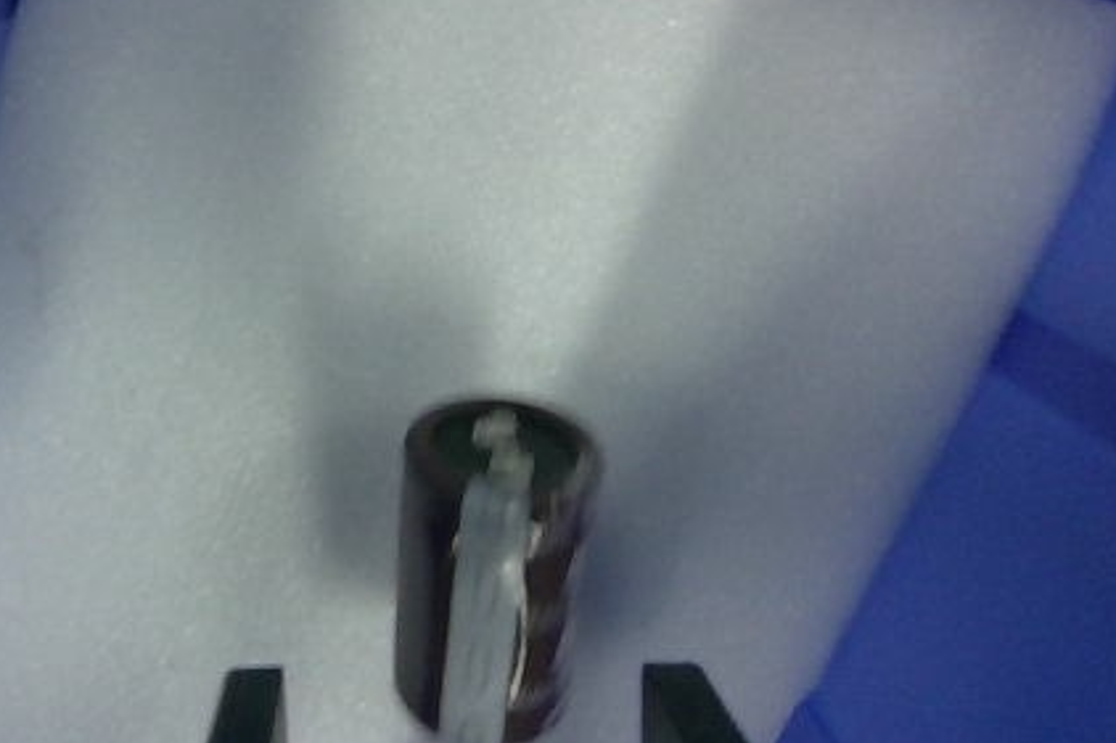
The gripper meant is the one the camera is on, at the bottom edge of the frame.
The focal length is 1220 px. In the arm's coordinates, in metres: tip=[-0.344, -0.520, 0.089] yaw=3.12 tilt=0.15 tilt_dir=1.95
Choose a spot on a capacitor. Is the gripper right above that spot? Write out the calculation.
Capacitor: at (498, 493)
Spot straight below the gripper: (426, 569)
Offset right in the image ≈ 0.012 m
Offset up in the image ≈ 0.014 m
Image right, in the arm's axes = (cos(yaw), sin(yaw)) = (cos(3.12), sin(3.12)) = (-1.000, 0.022)
Image up, in the arm's axes = (-sin(yaw), cos(yaw)) = (-0.022, -1.000)
Move = offset right × image right + offset up × image up = 0.012 × (-1.000, 0.022) + 0.014 × (-0.022, -1.000) = (-0.012, -0.014) m
New position = tip + move = (-0.344, -0.520) + (-0.012, -0.014) = (-0.356, -0.534) m
Distance to move = √((-0.012)² + (-0.014)²) = 0.018 m
Lined up (within 0.02 m)? 0.018 < 0.02, so yes
